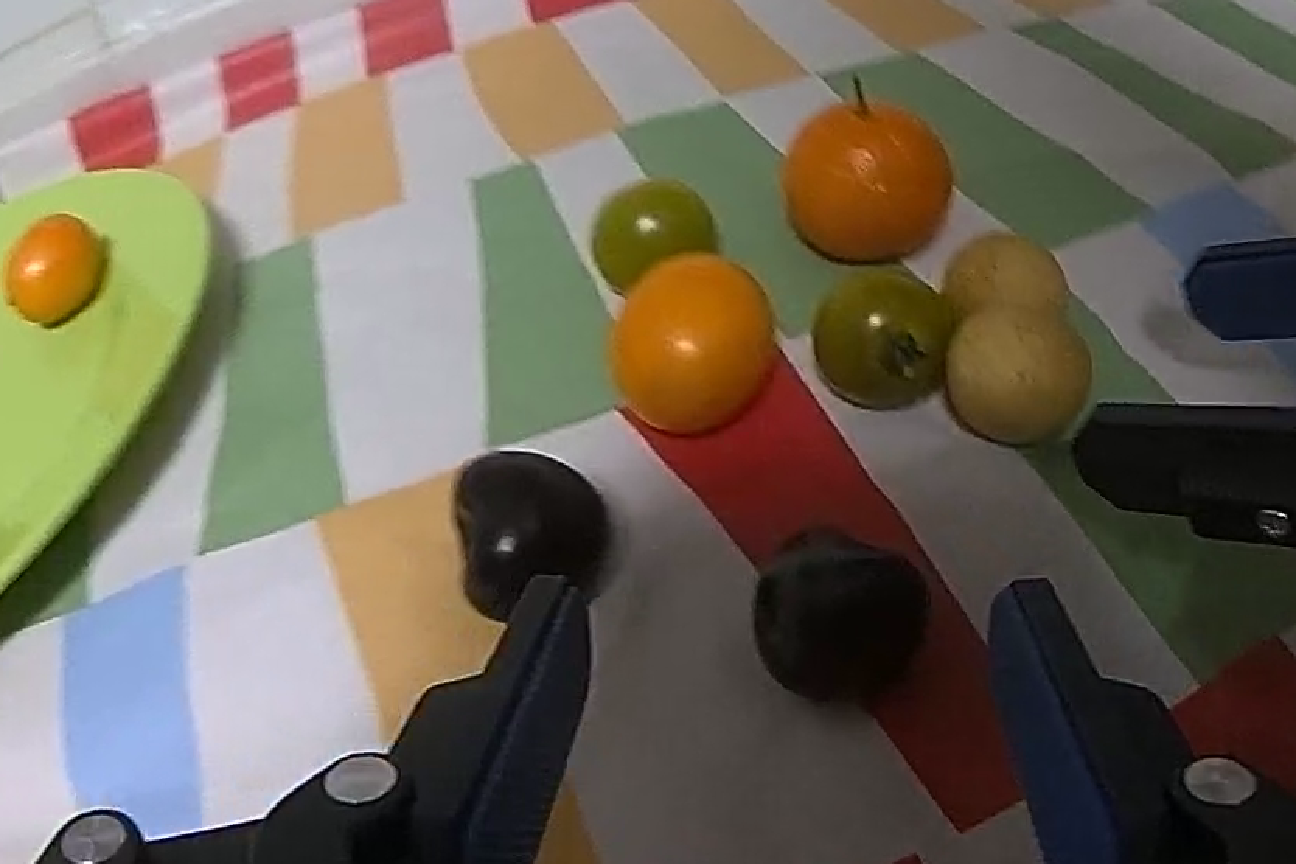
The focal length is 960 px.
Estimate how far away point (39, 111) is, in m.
0.30
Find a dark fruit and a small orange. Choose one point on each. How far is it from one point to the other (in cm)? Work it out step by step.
Dark fruit: pixel (527, 518), depth ≈ 15.3 cm
Small orange: pixel (690, 342), depth ≈ 18.0 cm
Difference in the image plane ≈ 3.8 cm
Depth difference = 18.0 - 15.3 = 2.7 cm
Total distance = √(difference in the image plane² + depth difference²) = √(3.8² + 2.7²) = 4.7 cm
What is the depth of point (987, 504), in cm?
17.5
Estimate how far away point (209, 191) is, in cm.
29.4
